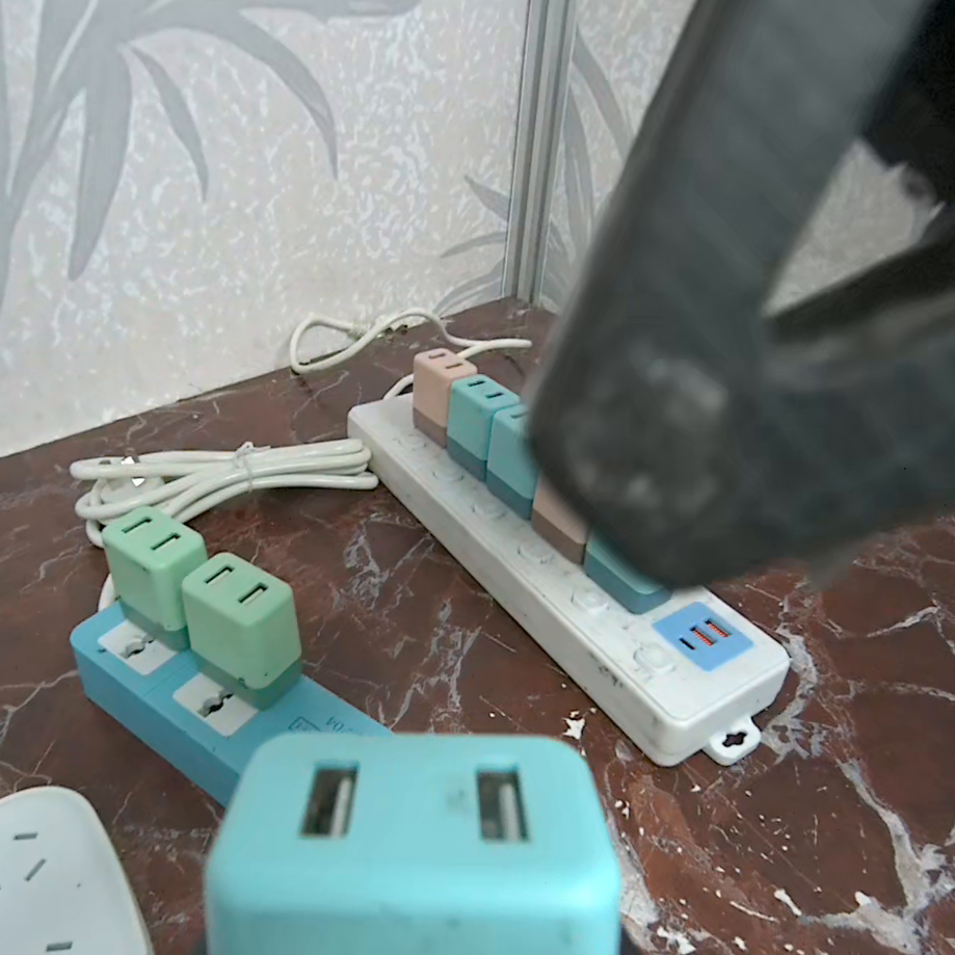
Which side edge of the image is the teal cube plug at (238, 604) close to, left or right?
left
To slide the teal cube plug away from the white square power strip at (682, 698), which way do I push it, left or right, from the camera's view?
left
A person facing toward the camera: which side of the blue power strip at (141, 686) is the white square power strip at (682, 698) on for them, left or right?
left
